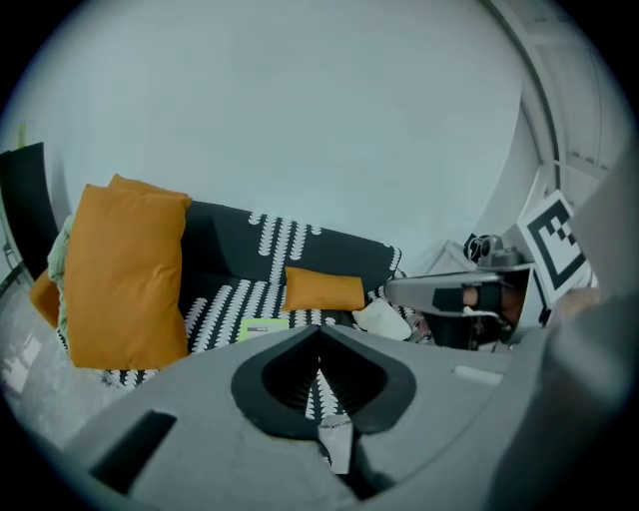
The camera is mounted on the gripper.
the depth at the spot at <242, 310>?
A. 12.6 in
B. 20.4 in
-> B.
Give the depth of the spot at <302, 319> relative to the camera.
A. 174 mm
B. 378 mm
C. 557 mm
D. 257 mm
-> C.
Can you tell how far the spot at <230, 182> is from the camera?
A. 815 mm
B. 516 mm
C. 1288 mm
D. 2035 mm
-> B.
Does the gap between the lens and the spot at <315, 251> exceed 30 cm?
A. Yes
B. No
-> A.
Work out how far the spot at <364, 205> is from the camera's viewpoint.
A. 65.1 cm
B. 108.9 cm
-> A.
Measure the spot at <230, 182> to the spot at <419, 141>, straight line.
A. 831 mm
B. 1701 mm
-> A.
